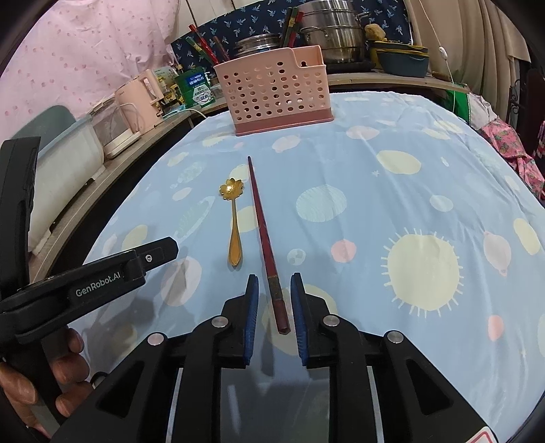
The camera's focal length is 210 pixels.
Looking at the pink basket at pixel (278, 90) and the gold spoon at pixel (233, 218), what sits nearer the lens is the gold spoon.
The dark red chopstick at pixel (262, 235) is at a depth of 6.8 inches.
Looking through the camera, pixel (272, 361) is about 4.2 inches away.
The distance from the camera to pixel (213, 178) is 10.6 inches.
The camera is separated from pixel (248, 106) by 12.7 inches.
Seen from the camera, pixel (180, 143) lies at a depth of 17.6 inches.
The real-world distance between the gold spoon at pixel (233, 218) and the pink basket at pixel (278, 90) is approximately 9.6 inches.
